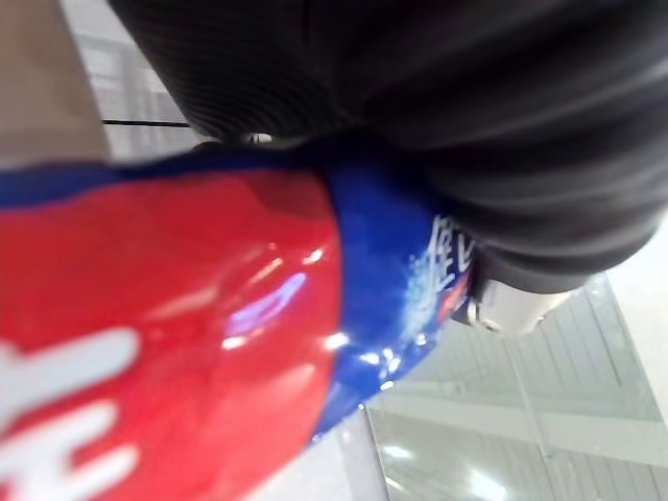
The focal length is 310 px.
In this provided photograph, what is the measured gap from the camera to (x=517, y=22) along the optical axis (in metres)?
0.04

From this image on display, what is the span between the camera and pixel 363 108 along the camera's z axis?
2.51 inches

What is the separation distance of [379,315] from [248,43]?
63 mm

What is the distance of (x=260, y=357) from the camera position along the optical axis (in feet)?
0.16

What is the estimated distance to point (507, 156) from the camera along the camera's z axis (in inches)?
2.11

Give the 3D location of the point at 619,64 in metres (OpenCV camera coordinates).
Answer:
(0.037, -0.027, 0.042)

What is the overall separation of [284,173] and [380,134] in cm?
2.3

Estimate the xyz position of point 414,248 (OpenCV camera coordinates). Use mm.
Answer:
(15, -3, 65)

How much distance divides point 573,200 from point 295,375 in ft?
0.18

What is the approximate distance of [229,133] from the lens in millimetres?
93

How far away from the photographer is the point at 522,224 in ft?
0.20

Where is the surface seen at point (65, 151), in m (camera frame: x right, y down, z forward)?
(-0.072, -0.029, 0.081)

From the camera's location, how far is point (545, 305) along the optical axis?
0.09m

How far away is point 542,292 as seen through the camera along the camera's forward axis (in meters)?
0.08

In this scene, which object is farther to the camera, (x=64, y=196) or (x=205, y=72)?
(x=205, y=72)

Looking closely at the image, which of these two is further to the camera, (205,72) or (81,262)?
(205,72)

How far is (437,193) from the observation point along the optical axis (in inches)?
2.68

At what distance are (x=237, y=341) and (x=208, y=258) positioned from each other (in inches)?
0.53

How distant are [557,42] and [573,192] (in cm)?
2.3

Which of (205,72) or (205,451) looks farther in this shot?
(205,72)
